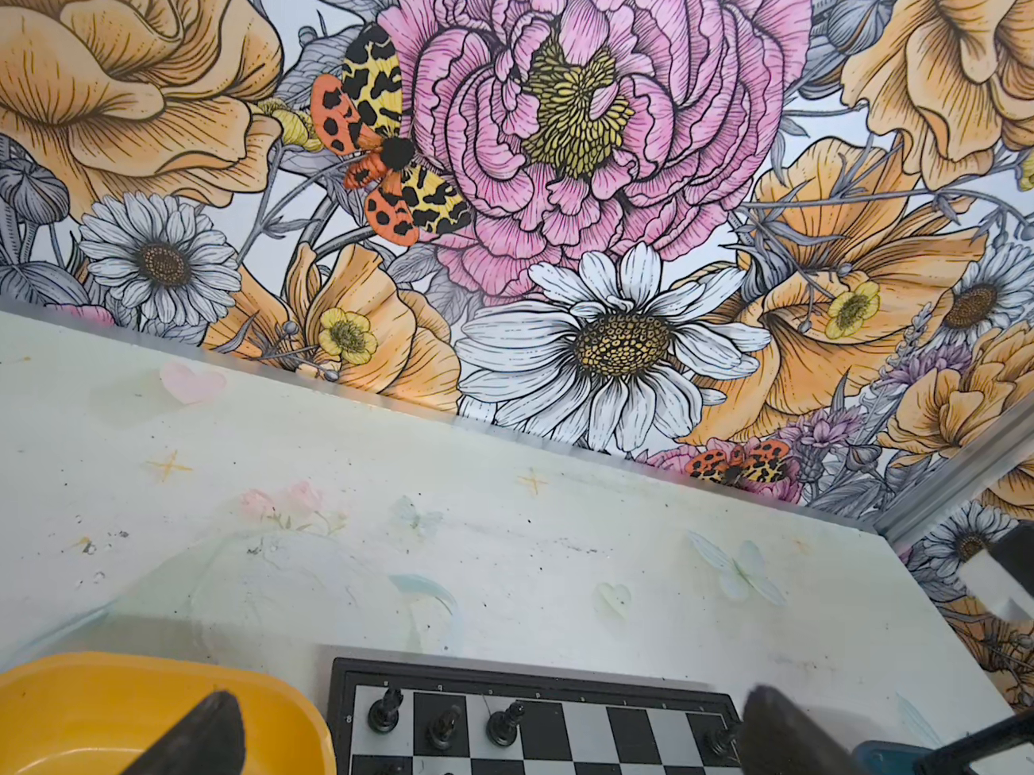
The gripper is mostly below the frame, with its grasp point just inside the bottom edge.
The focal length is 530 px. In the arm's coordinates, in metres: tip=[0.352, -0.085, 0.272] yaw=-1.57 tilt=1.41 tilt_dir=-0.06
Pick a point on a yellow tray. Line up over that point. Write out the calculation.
Yellow tray: at (25, 752)
Spot straight below the gripper: below the picture
Error right in the picture ~ -0.138 m
Error up in the picture ~ 0.072 m
Picture right, in the arm's axes = (cos(yaw), sin(yaw)) = (cos(-1.57), sin(-1.57)) = (0.001, -1.000)
Picture up, in the arm's axes = (-sin(yaw), cos(yaw)) = (1.000, 0.001)
Move = error right * picture right + error up * picture up = -0.138 * (0.001, -1.000) + 0.072 * (1.000, 0.001) = (0.072, 0.138) m
New position = tip + move = (0.352, -0.085) + (0.072, 0.138) = (0.424, 0.053) m
Distance to move = sqrt(0.072**2 + 0.138**2) = 0.156 m
Lined up to begin with (within 0.02 m)? 0.156 >= 0.02, so no
